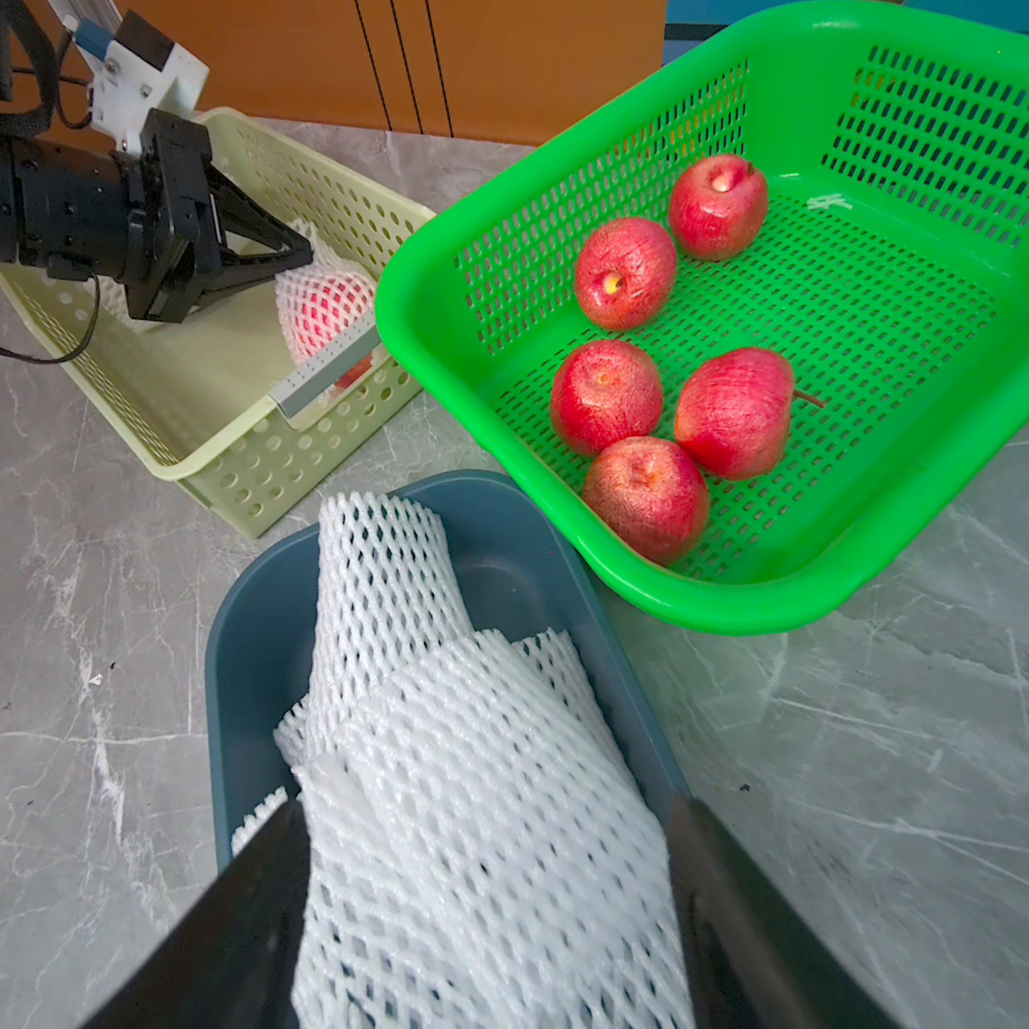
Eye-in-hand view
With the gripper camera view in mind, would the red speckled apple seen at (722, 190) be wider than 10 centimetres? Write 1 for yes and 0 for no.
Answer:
0
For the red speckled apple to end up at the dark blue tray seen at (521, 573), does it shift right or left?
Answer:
left
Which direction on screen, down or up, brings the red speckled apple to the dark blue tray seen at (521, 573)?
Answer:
down
